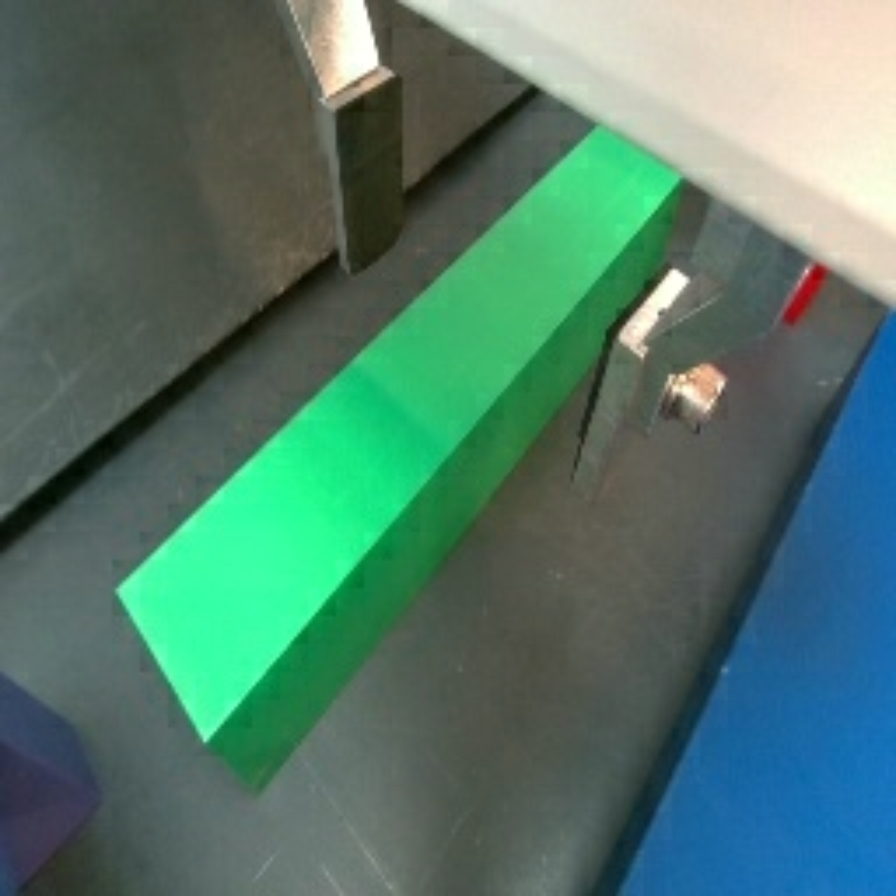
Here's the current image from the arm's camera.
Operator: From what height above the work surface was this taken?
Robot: ~14.8cm
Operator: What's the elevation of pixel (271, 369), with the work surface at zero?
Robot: ~0.0cm
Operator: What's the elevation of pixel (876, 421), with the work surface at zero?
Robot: ~3.7cm
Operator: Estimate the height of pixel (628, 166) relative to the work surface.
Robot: ~3.6cm
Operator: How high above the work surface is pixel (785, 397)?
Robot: ~0.0cm
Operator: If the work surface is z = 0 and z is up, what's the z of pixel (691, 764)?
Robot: ~3.7cm
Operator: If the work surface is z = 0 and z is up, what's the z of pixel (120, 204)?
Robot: ~4.3cm
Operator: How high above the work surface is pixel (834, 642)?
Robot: ~3.7cm
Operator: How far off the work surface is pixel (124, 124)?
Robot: ~5.5cm
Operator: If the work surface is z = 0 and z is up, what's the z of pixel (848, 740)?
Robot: ~3.7cm
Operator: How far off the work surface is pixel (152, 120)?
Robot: ~5.2cm
